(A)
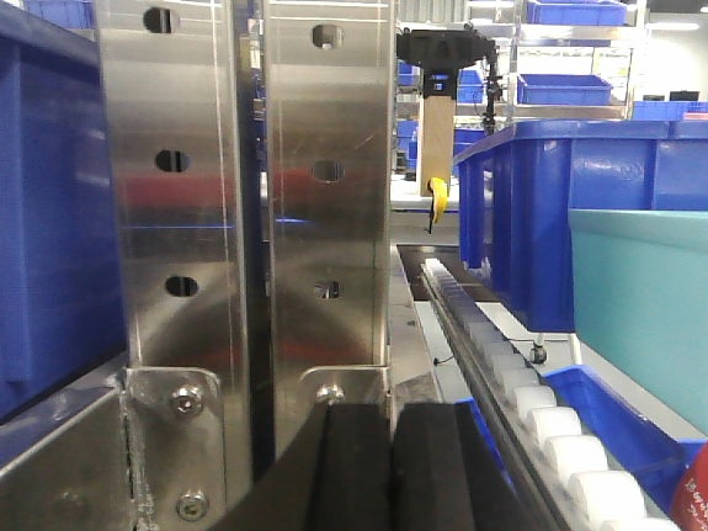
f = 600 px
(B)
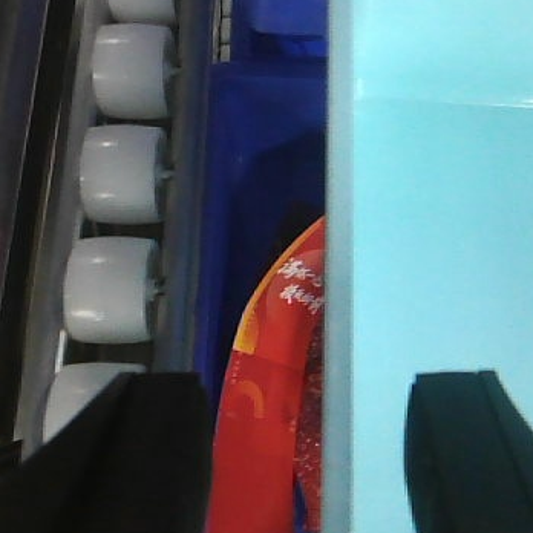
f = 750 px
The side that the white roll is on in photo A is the right.
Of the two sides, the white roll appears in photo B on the left.
